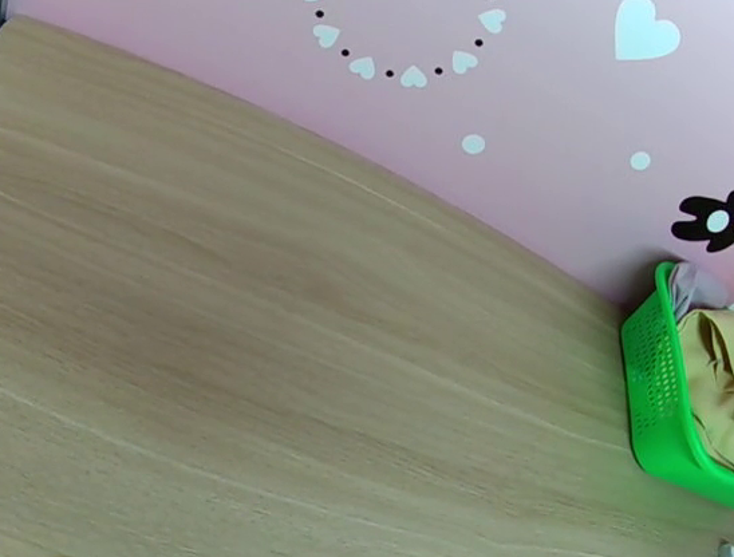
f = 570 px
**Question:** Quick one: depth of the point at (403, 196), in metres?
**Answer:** About 0.541 metres

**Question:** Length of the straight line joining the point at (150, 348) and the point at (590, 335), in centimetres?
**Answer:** About 46.4 centimetres

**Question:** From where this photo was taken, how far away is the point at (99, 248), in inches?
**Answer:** About 13.7 inches

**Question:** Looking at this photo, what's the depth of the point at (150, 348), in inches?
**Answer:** About 13.1 inches

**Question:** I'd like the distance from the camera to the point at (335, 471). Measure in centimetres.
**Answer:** About 35.4 centimetres

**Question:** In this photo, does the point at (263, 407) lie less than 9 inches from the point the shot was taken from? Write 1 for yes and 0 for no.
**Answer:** 0

